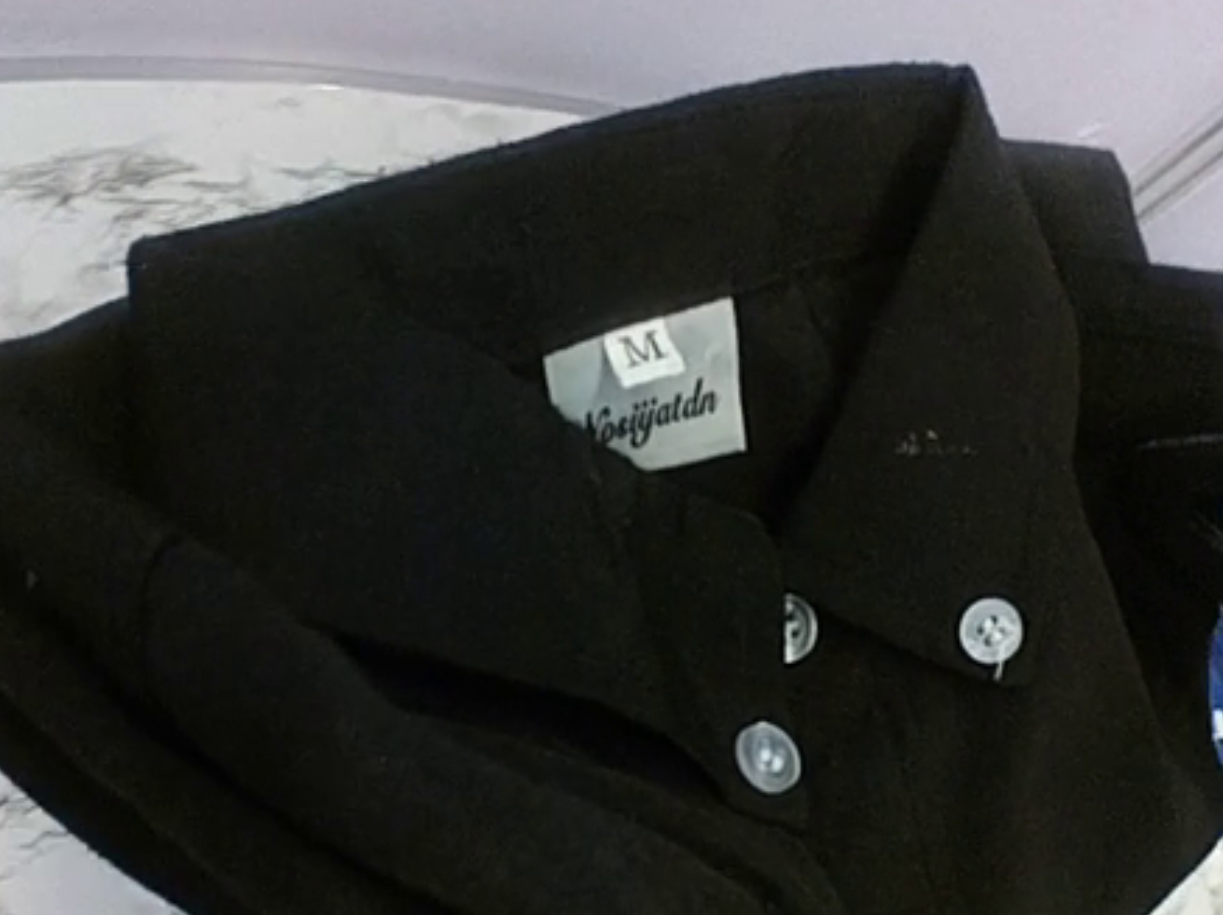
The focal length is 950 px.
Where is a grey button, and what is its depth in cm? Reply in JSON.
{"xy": [771, 759], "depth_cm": 13.2}
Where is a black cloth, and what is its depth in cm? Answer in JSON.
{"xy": [253, 555], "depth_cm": 10.8}
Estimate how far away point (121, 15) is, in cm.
36.2
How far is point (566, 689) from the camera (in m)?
0.120
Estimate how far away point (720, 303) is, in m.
0.142
